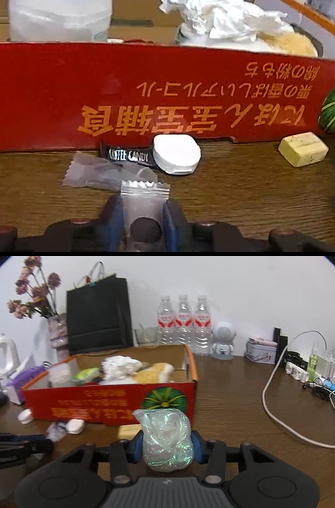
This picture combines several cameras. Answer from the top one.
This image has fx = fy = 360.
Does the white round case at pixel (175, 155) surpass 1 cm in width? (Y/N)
Y

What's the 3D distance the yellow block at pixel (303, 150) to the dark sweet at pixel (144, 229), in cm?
14.5 cm

